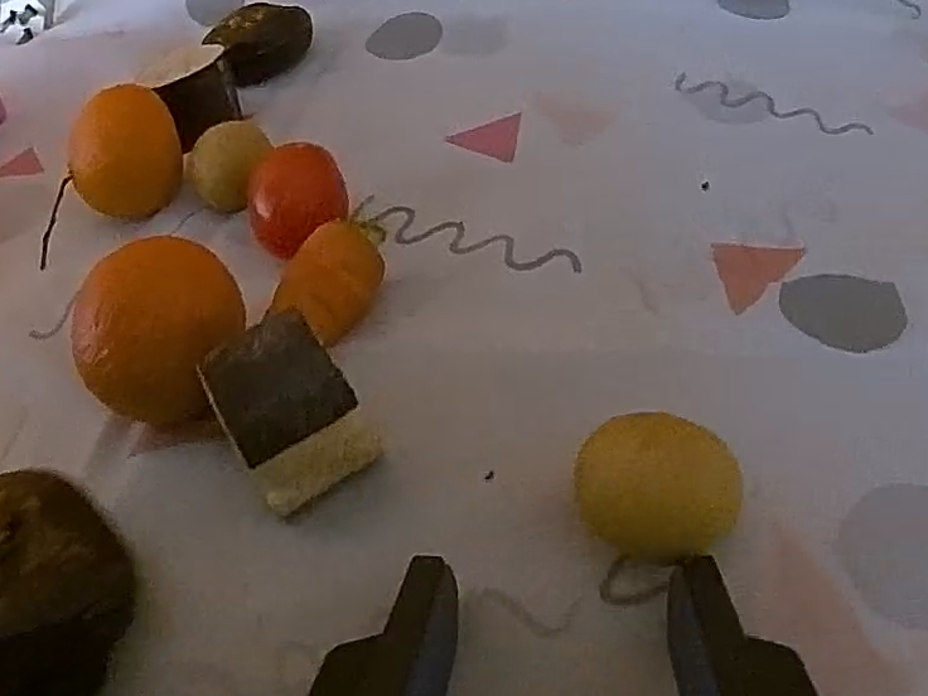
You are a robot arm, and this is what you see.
Input: Looking at this image, is the red tomato seen at [298, 198] placed to the right or the left of the small yellow-brown fruit seen at [657, 482]?
Output: Left.
Input: From what you can see on screen, is the small yellow-brown fruit seen at [657, 482] up or down from the carrot?
Output: Down.
Input: Estimate the width of the small yellow-brown fruit seen at [657, 482]: is it below 10 mm?
Output: No.
Input: Which way across the photo must the small yellow-brown fruit seen at [657, 482] be dragged so that it reaches the carrot? Answer right or left.
Output: Left.
